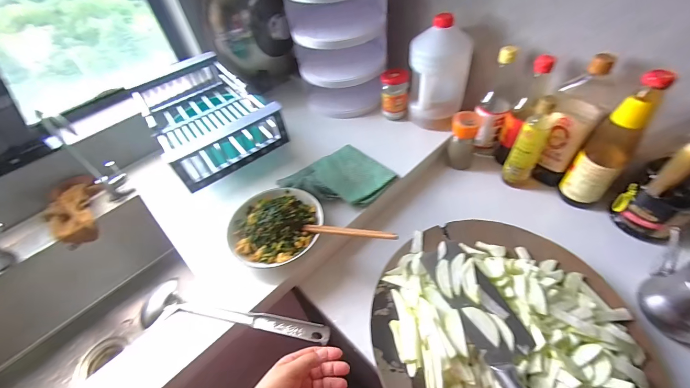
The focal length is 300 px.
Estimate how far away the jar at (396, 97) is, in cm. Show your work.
Edges: (394, 68), (394, 120)
Real span ≈ 13.5 cm
Apparent span = 120 - 68 = 52 px
Distance from the camera = focal length × real span / apparent span = 300 × 13.5 / 52 = 77.9 cm
